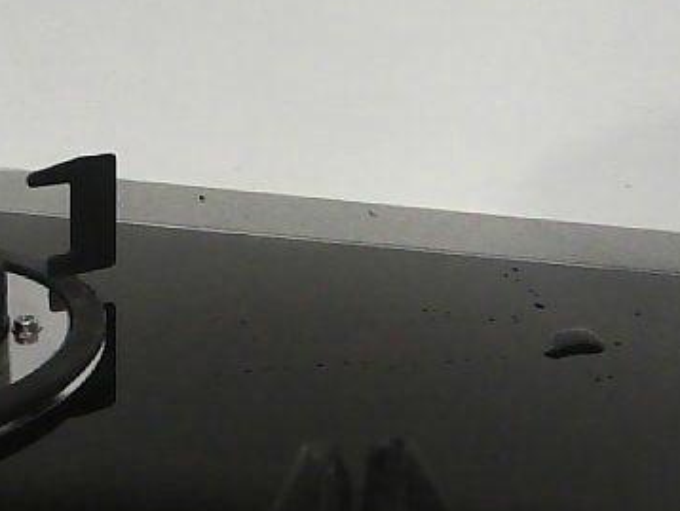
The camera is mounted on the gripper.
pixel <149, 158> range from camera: 578 mm.
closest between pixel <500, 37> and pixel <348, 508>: Pixel <348, 508>.
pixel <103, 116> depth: 570 mm.
